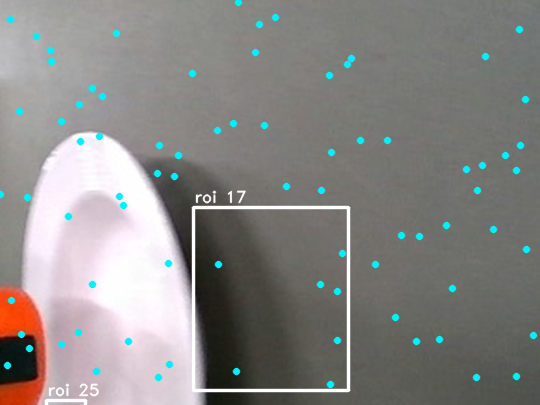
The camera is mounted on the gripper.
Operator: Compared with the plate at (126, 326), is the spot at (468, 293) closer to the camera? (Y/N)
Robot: Y
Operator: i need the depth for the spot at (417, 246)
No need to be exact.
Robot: Roughly 23 centimeters from the viewpoint.
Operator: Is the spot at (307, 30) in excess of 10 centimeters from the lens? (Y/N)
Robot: Y
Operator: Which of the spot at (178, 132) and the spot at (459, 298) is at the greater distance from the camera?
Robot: I'd go with the spot at (178, 132).
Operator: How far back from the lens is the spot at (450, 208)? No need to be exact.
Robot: It's 22 centimeters away.
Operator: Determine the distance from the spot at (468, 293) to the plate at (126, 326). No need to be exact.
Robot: Approximately 21 centimeters.
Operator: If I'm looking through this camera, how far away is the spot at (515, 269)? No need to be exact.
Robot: Estimated at 20 centimeters.
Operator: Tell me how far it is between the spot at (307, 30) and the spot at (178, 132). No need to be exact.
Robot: Roughly 10 centimeters.
